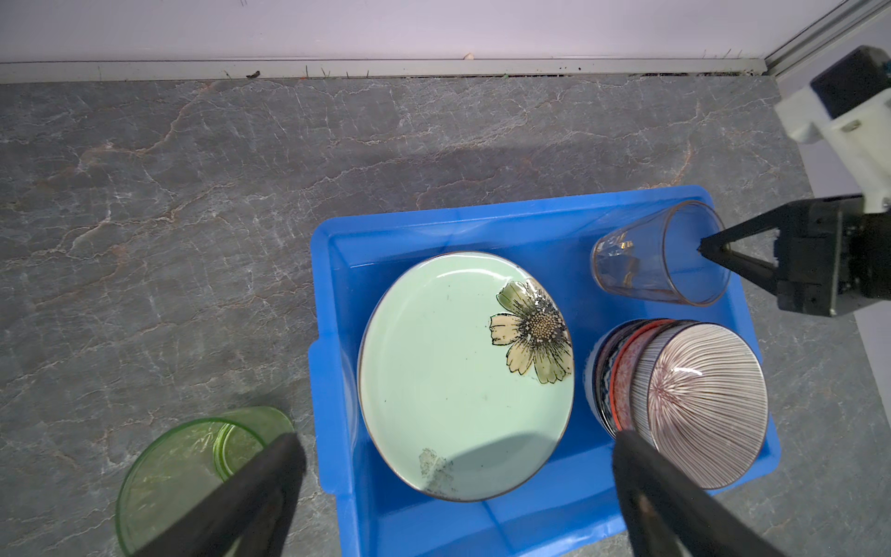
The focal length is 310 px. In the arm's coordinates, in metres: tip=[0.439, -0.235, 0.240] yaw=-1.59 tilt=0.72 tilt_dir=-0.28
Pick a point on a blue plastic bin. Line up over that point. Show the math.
Blue plastic bin: pixel (558, 513)
Where the gripper would land: (400, 388)
Offset right in the image ≈ 0.121 m
Offset up in the image ≈ -0.087 m
Image right, in the arm's axes = (cos(yaw), sin(yaw)) = (cos(-1.59), sin(-1.59)) = (-0.019, -1.000)
Image up, in the arm's axes = (-sin(yaw), cos(yaw)) = (1.000, -0.019)
Move = offset right * image right + offset up * image up = 0.121 * (-0.019, -1.000) + (-0.087) * (1.000, -0.019) = (-0.089, -0.119) m
Target = tip + move = (0.439, -0.235) + (-0.089, -0.119) = (0.350, -0.354) m
Distance to move = sqrt((-0.089)^2 + (-0.119)^2) = 0.149 m
Lined up to begin with (within 0.02 m)? 0.149 >= 0.02, so no
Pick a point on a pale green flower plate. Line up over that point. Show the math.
Pale green flower plate: pixel (465, 354)
Where the gripper would land: (400, 388)
Offset right in the image ≈ 0.060 m
Offset up in the image ≈ 0.025 m
Image right, in the arm's axes = (cos(yaw), sin(yaw)) = (cos(-1.59), sin(-1.59)) = (-0.019, -1.000)
Image up, in the arm's axes = (-sin(yaw), cos(yaw)) = (1.000, -0.019)
Move = offset right * image right + offset up * image up = 0.060 * (-0.019, -1.000) + 0.025 * (1.000, -0.019) = (0.024, -0.060) m
Target = tip + move = (0.439, -0.235) + (0.024, -0.060) = (0.463, -0.295) m
Distance to move = sqrt(0.024^2 + (-0.060)^2) = 0.065 m
Lined up to begin with (within 0.02 m)? 0.065 >= 0.02, so no
